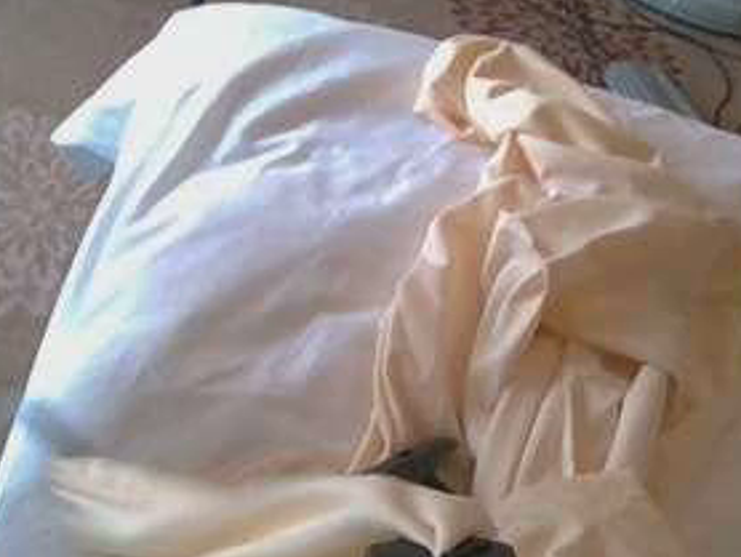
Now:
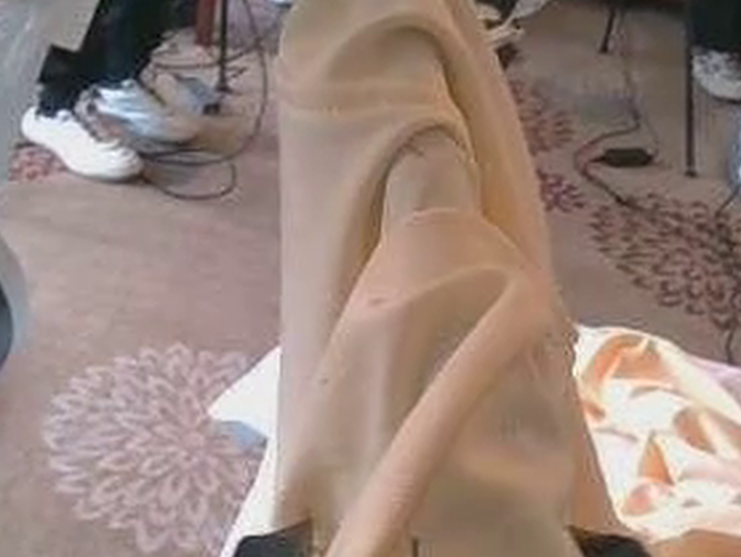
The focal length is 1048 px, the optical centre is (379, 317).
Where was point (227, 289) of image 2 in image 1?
[68, 53]
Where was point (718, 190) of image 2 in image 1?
out of view
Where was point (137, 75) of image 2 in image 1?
out of view
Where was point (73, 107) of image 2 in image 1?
out of view
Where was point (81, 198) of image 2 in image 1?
out of view
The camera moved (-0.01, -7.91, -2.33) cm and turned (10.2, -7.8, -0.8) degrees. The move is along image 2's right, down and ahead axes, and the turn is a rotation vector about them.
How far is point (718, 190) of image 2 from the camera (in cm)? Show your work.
Same point in image 1: out of view, so can't triangulate
Depth by eye ≈ 277.1 cm
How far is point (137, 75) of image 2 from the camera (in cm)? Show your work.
Same point in image 1: out of view, so can't triangulate
Depth by eye ≈ 227.2 cm
